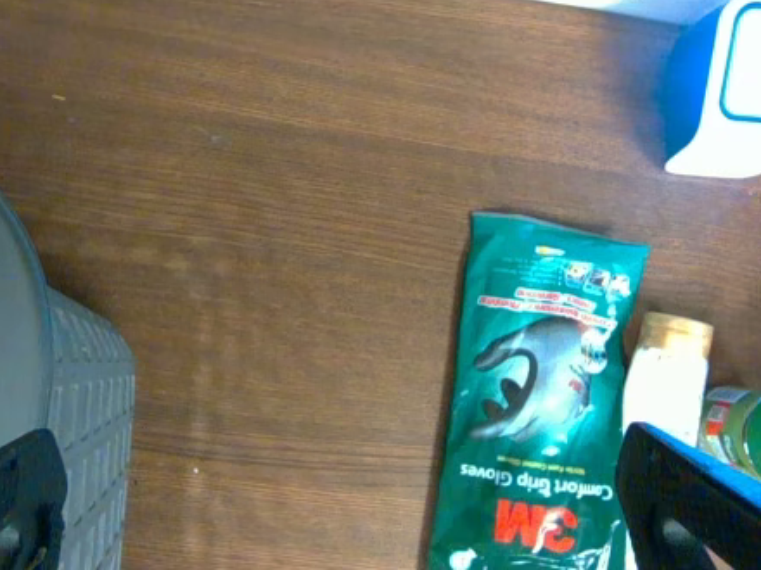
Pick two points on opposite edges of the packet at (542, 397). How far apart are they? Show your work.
Physical size: about 12.4 cm
Opposite edges: (456, 390), (620, 405)
Apparent size = sqrt((620 - 456)^2 + (405 - 390)^2) = 165 px
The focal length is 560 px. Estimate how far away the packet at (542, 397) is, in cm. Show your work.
Depth = focal length * physical size / apparent size = 560 * 12.4 / 165 = 42.1 cm
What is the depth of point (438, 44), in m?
0.483
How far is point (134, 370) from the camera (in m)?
0.411
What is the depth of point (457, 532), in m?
0.409
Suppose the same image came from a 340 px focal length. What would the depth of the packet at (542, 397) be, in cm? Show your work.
Depth = focal length * physical size / apparent size = 340 * 12.4 / 165 = 25.6 cm
